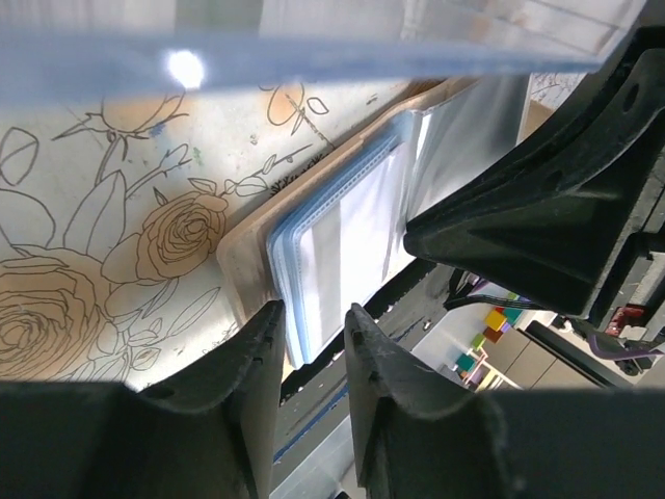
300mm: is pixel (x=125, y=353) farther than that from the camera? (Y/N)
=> N.
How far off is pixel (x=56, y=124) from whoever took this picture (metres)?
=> 0.074m.
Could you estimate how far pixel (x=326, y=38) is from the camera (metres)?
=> 0.112m.
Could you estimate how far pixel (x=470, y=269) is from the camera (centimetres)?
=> 19.5cm.
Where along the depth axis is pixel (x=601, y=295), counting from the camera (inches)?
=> 6.4in.
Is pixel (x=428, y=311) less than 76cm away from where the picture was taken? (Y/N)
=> Y.
